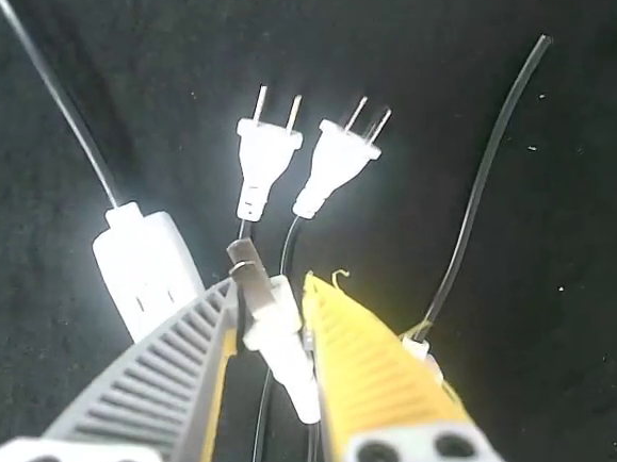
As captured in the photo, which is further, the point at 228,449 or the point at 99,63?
the point at 228,449

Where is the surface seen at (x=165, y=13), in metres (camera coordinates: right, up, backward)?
(-0.051, 0.079, -0.174)

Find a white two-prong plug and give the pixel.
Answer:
[276, 339]

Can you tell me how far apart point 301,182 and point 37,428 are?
16.0cm

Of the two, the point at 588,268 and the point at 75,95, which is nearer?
the point at 75,95

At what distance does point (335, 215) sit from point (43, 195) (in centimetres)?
11.5

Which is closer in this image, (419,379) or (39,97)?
(419,379)

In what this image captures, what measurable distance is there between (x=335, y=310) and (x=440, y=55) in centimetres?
11.3

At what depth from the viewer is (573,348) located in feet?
0.709

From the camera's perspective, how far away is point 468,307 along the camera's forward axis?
0.209 m

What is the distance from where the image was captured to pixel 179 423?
0.269 ft

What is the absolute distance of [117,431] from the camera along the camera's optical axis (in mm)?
79

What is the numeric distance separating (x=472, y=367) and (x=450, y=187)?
8.2cm

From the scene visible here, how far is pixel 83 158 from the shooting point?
18.5 centimetres

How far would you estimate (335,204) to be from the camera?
0.637ft

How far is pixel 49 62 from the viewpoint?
17.6cm

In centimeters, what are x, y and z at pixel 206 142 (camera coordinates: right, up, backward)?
(-3.9, 3.4, -18.6)

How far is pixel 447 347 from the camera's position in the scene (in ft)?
0.699
